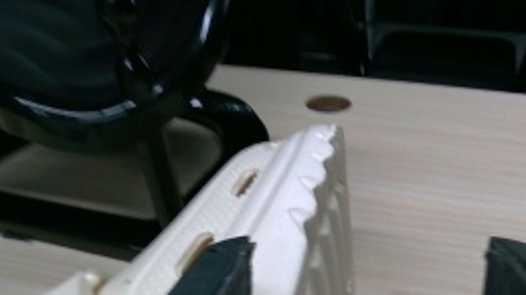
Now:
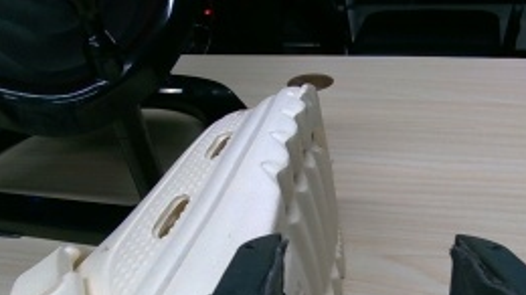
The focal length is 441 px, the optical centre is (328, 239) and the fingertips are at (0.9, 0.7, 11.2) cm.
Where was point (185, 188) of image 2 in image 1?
[210, 226]
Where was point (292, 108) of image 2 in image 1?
[321, 152]
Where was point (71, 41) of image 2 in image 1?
[103, 58]
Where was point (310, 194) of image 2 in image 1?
[330, 236]
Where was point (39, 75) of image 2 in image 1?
[69, 91]
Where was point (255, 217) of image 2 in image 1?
[281, 265]
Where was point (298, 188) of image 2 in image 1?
[321, 232]
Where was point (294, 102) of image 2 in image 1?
[323, 145]
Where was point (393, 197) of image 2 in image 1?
[405, 230]
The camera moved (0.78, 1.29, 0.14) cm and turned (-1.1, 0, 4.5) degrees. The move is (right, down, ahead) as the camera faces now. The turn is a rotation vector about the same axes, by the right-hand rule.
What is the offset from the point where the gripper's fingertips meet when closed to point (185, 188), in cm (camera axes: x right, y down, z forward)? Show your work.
Same point in image 1: (210, 226)
Lens distortion: small
Without the rotation = (210, 226) rotated by (1.1, 0, -4.5) degrees = (209, 227)
Parallax in y = 227 - 188 = 39 px
Pixels from centre = 227 - 239 = -12 px
Depth = (focal length * move down - pixels from centre * move ahead) / parallax = (441 * 1.29 - (-12) * 0.14) / 39 = (568.89 - (-1.68)) / 39 = 570.57 / 39 = 14.6 cm
Right of the camera = (x - centre x) * depth / focal length = (185 - 328) * 14.6 / 441 = -4.7 cm
Down from the camera = (y - centre y) * depth / focal length = (188 - 239) * 14.6 / 441 = -1.7 cm
Offset = (right, down, depth) - fingertips = (-4.7, -1.7, 14.6) - (0.9, 0.7, 11.2) = (-5.6, -2.4, 3.4) cm
Between the fingers? no
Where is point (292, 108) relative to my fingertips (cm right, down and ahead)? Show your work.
Same point in image 1: (321, 152)
Lens distortion: small
Without the rotation = (321, 152) rotated by (1.1, 0, -4.5) degrees = (314, 144)
Parallax in y = 144 - 108 = 36 px
Pixels from centre = 144 - 239 = -95 px
Depth = (focal length * move down - pixels from centre * move ahead) / parallax = (441 * 1.29 - (-95) * 0.14) / 36 = (568.89 - (-13.3)) / 36 = 582.19 / 36 = 16.2 cm
Right of the camera = (x - centre x) * depth / focal length = (292 - 328) * 16.2 / 441 = -1.3 cm
Down from the camera = (y - centre y) * depth / focal length = (108 - 239) * 16.2 / 441 = -4.8 cm
Offset = (right, down, depth) - fingertips = (-1.3, -4.8, 16.2) - (0.9, 0.7, 11.2) = (-2.2, -5.5, 5.0) cm
Between the fingers? no
